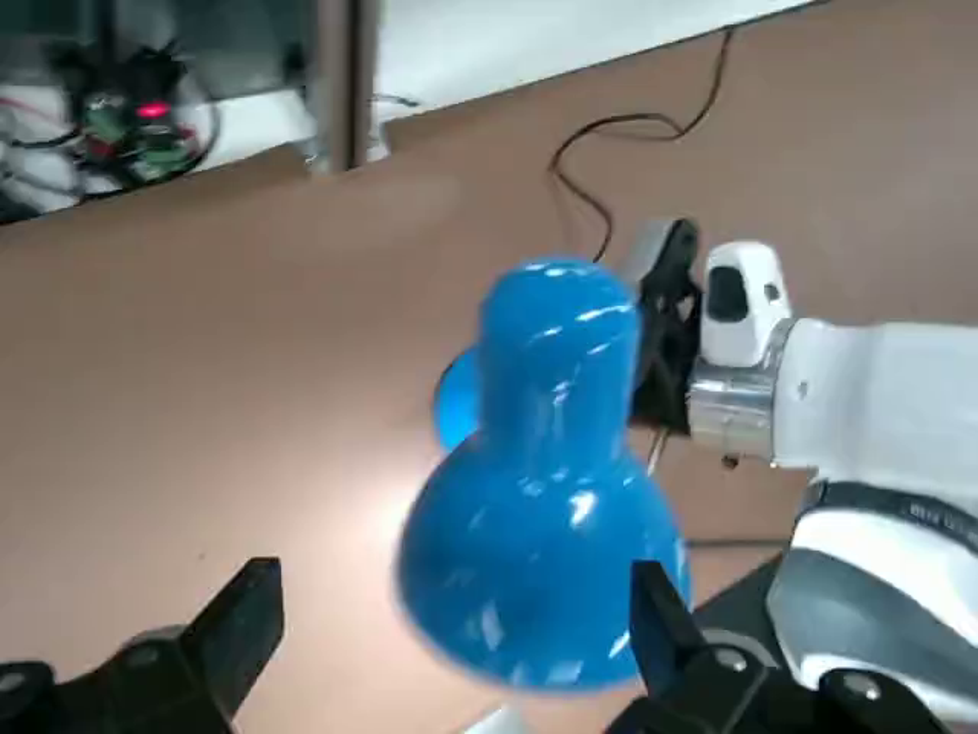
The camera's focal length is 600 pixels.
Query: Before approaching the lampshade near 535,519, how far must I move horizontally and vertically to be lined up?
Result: right by 0.022 m / up by 0.001 m
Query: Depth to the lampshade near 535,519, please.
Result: 0.187 m
